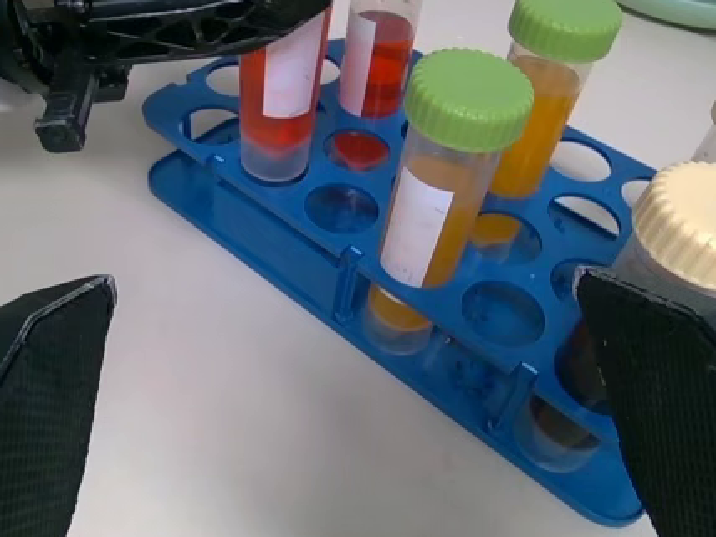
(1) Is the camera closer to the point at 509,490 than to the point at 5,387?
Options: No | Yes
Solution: No
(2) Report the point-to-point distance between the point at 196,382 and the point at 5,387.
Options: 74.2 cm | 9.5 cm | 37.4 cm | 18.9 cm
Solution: 18.9 cm
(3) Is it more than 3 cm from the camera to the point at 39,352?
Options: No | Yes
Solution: Yes
